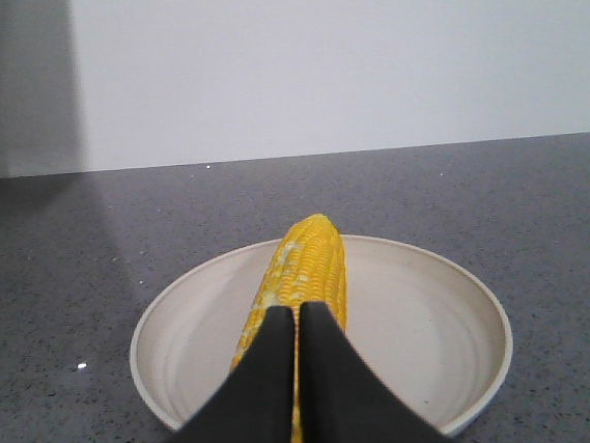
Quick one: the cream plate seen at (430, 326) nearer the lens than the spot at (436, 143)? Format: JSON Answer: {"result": true}
